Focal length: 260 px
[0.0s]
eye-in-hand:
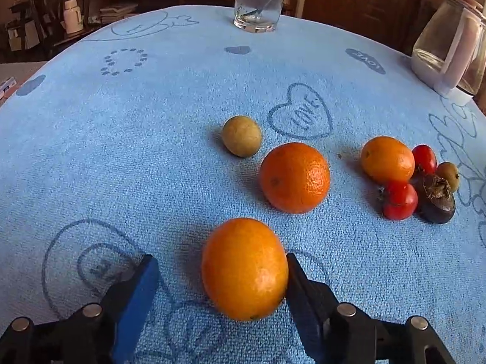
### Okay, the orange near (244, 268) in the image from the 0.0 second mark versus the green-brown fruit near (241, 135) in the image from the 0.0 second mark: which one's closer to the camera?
the orange

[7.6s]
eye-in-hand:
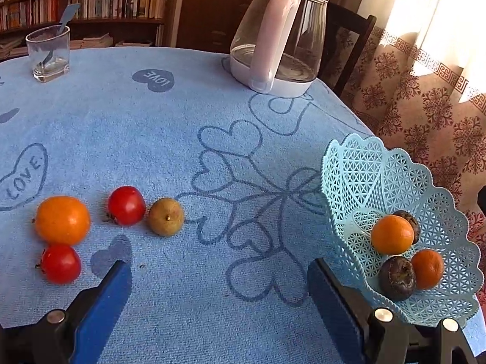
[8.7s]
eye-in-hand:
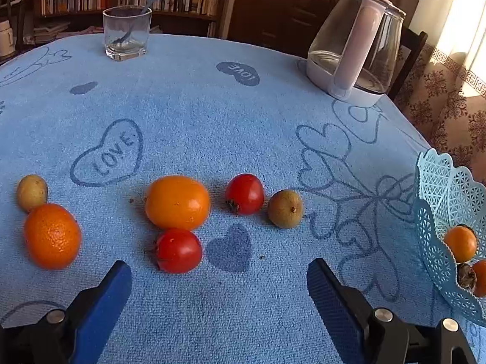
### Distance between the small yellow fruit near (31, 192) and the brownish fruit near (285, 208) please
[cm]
approximately 17.7 cm

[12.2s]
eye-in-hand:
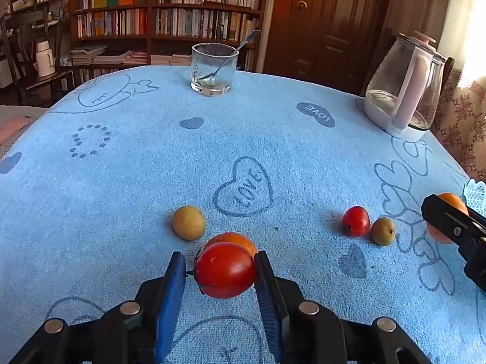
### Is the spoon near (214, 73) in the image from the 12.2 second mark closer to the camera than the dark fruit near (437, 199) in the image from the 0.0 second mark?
no

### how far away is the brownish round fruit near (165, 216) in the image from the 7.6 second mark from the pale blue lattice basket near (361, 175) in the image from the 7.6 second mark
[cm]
approximately 21.2 cm

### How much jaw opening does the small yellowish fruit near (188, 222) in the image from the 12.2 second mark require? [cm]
approximately 2.7 cm

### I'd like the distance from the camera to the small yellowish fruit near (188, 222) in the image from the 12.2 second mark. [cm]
approximately 19.8 cm

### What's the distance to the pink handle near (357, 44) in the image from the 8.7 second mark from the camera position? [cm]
approximately 26.0 cm

